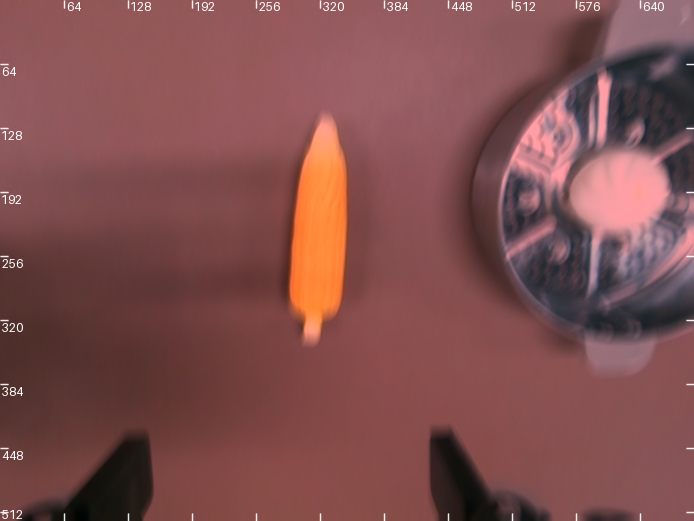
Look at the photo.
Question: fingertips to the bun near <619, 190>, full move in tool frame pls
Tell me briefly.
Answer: About 267 mm to the right, 96 mm up and 250 mm forward.

